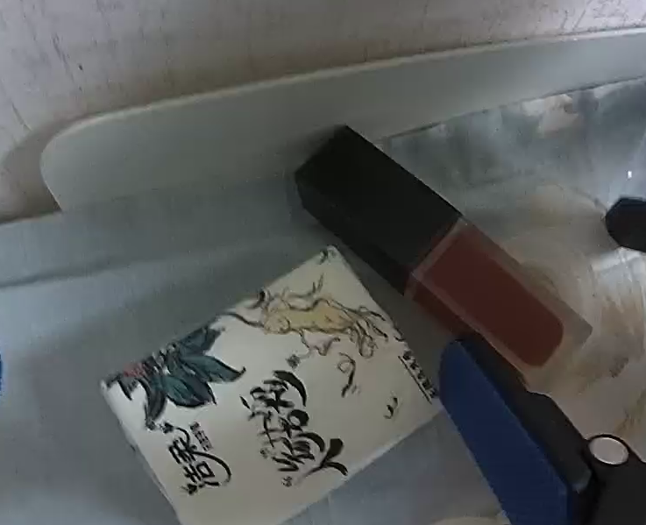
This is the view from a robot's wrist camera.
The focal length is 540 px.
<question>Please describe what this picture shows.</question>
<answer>The picture shows a cosmetic tube and a pale packet printed with a plant, a drawing and brush-style characters, lying on a greyish surface near a blue and black object.</answer>
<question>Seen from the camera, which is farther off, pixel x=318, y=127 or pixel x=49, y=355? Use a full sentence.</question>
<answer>Comparing pixel x=49, y=355 and pixel x=318, y=127, the more distant object is pixel x=318, y=127.</answer>
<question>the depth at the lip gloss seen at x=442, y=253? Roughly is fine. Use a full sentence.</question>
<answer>Looking through the camera, the lip gloss seen at x=442, y=253 is about 141 mm away.</answer>
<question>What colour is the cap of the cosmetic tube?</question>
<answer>Black</answer>
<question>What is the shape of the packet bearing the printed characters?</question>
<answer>Rectangular</answer>
